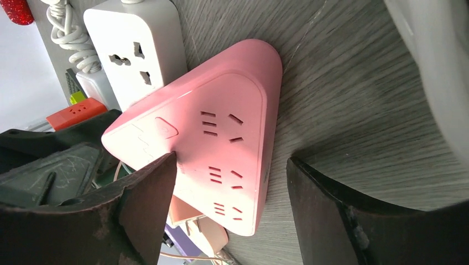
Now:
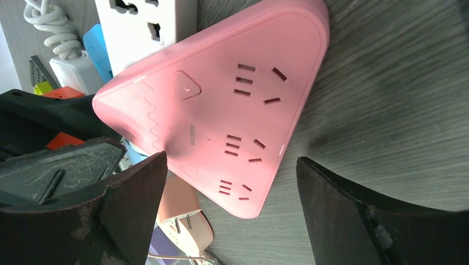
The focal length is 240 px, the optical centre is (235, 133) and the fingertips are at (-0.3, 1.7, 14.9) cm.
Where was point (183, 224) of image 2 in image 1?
[196, 226]
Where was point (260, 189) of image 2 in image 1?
[248, 211]
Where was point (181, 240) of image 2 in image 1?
[198, 241]
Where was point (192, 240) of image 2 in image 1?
[207, 241]
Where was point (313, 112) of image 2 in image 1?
[297, 123]
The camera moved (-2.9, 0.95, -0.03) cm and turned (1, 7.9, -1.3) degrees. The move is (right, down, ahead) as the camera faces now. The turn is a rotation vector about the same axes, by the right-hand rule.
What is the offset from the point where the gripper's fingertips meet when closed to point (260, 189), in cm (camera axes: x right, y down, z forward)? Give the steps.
Match in image 1: (248, 211)
Lens distortion: small
Without the rotation = (248, 211) rotated by (-1, -7.9, 1.3) degrees = (213, 216)
Shift in x = 213 - 260 = -47 px
Pixels from centre = 213 - 235 = -22 px
Depth = (focal length × move right - pixels from centre × move ahead) / shift = (240 × (-2.9) - (-22) × (-0.03)) / (-47) = (-696 - 0.66) / (-47) = -696.66 / (-47) = 14.8 cm
Right of the camera = (x - centre x) × depth / focal length = (260 - 235) × 14.8 / 240 = 1.5 cm
Down from the camera = (y - centre y) × depth / focal length = (189 - 133) × 14.8 / 240 = 3.5 cm
Offset = (right, down, depth) - fingertips = (1.5, 3.5, 14.8) - (-0.3, 1.7, 14.9) = (1.8, 1.8, -0.1) cm
Would the fingertips close on that exact spot? maybe
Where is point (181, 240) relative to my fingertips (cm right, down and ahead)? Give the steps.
Match in image 1: (198, 241)
Lens distortion: small
Without the rotation = (198, 241) rotated by (-1, -7.9, 1.3) degrees = (160, 248)
Shift in x = 160 - 181 = -21 px
Pixels from centre = 160 - 235 = -75 px
Depth = (focal length × move right - pixels from centre × move ahead) / shift = (240 × (-2.9) - (-75) × (-0.03)) / (-21) = (-696 - 2.25) / (-21) = -698.25 / (-21) = 33.2 cm
Right of the camera ≈ -7.6 cm
Down from the camera ≈ 15.0 cm
Offset = (right, down, depth) - fingertips = (-7.6, 15.0, 33.2) - (-0.3, 1.7, 14.9) = (-7.3, 13.3, 18.3) cm
Would the fingertips close on that exact spot? no
